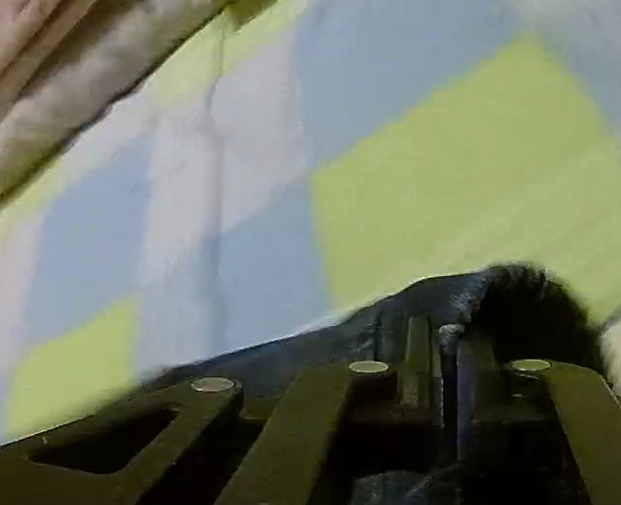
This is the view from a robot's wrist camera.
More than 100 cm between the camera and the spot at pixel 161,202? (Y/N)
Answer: N
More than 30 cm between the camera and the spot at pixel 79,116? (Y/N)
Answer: Y
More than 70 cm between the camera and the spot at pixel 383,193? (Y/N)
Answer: N
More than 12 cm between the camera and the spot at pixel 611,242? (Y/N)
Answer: Y
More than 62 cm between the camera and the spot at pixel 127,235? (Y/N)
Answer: N
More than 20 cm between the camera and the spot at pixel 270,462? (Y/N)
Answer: N
